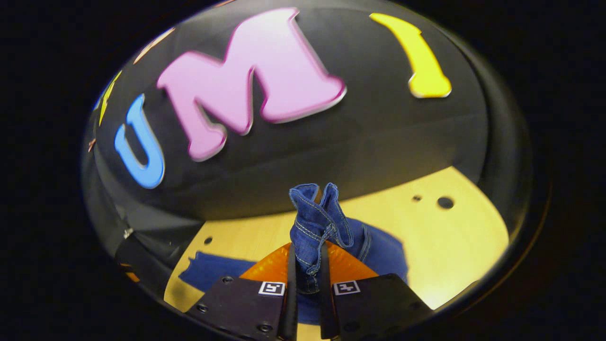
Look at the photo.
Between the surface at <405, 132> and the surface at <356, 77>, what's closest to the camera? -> The surface at <356, 77>, I think.
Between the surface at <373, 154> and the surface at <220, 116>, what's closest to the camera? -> The surface at <220, 116>, I think.
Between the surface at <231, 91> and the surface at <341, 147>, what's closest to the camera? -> The surface at <231, 91>, I think.
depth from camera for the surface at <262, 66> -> 18.2 cm from the camera.
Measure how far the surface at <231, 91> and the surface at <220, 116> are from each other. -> Somewhere around 6.0 cm.
